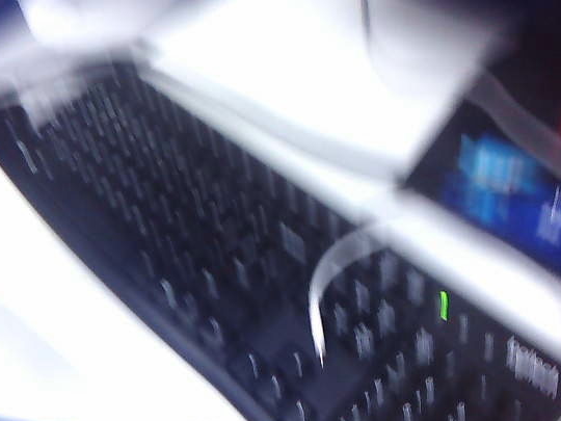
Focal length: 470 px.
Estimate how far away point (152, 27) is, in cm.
52.8
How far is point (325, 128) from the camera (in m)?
0.405
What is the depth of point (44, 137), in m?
0.425
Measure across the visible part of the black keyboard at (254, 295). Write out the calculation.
Actual size ≈ 14.4 cm
Edges: (201, 372), (320, 201)
Apparent size = sqrt((320 - 201)^2 + (372 - 201)^2) = 208 px
